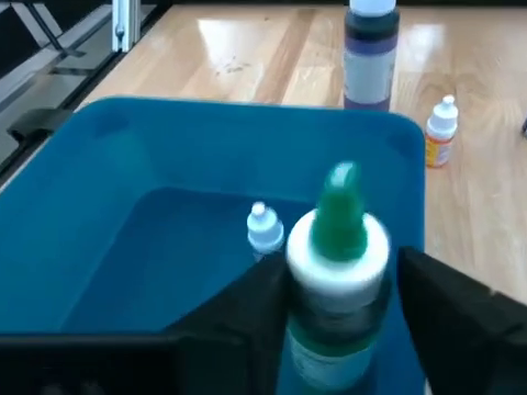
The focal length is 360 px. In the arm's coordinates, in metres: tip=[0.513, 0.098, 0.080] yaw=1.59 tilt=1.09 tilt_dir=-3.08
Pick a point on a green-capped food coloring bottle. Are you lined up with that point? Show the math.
Green-capped food coloring bottle: pixel (335, 258)
Where the gripper would land if lowered straight down: (345, 260)
Offset right in the picture ≈ -0.003 m
Offset up in the picture ≈ -0.011 m
Picture right, in the arm's axes = (cos(yaw), sin(yaw)) = (cos(1.59), sin(1.59)) = (-0.019, 1.000)
Picture up, in the arm's axes = (-sin(yaw), cos(yaw)) = (-1.000, -0.019)
Move = offset right × picture right + offset up × picture up = -0.003 × (-0.019, 1.000) + (-0.011) × (-1.000, -0.019) = (0.011, -0.003) m
Goal = tip + move = (0.513, 0.098) + (0.011, -0.003) = (0.524, 0.095) m
Distance to move = √(0.011² + (-0.003)²) = 0.011 m
Lined up (within 0.02 m)? 0.011 < 0.02, so yes
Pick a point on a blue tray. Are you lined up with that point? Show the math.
Blue tray: pixel (122, 252)
Where the gripper would land if lowered straight down: (345, 260)
Offset right in the picture ≈ -0.130 m
Offset up in the picture ≈ 0.058 m
Picture right, in the arm's axes = (cos(yaw), sin(yaw)) = (cos(1.59), sin(1.59)) = (-0.019, 1.000)
Picture up, in the arm's axes = (-sin(yaw), cos(yaw)) = (-1.000, -0.019)
Move = offset right × picture right + offset up × picture up = -0.130 × (-0.019, 1.000) + 0.058 × (-1.000, -0.019) = (-0.056, -0.131) m
Goal = tip + move = (0.513, 0.098) + (-0.056, -0.131) = (0.457, -0.033) m
Distance to move = √((-0.056)² + (-0.131)²) = 0.142 m
Lined up (within 0.02 m)? 0.142 ≥ 0.02, so no
